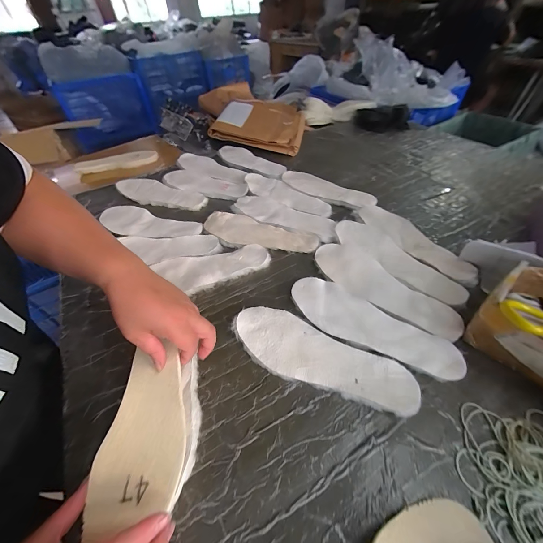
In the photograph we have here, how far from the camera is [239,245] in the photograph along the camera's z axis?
0.53m

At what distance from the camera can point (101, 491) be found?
247 millimetres

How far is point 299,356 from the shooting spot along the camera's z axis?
35.3cm

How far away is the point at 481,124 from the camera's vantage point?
3.999 feet

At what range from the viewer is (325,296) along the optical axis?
428 millimetres

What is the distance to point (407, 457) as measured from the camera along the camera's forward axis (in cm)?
28.2

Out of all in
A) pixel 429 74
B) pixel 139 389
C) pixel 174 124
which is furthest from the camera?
pixel 429 74

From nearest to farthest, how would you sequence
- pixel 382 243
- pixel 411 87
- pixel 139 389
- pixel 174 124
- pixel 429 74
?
pixel 139 389, pixel 382 243, pixel 174 124, pixel 411 87, pixel 429 74

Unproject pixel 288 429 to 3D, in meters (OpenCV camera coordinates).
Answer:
(0.020, 0.191, 0.305)

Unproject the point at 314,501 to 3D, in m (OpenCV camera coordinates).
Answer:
(0.044, 0.237, 0.260)

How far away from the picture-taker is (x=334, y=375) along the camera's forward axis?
0.33m

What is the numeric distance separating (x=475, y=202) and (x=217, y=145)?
76.1cm

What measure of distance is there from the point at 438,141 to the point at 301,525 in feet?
3.42

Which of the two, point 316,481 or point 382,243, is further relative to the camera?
point 382,243

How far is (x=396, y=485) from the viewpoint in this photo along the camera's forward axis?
264 mm

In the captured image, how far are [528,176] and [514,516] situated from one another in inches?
30.74

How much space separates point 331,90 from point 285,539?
1567 millimetres

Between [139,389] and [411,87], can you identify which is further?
[411,87]

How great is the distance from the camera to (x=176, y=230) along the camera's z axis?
0.57 meters

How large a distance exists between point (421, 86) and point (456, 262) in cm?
98.8

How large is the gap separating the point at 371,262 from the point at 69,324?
525 millimetres

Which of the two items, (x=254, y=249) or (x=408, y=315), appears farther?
(x=254, y=249)

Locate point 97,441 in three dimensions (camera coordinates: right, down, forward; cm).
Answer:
(-20.6, 20.1, 29.8)
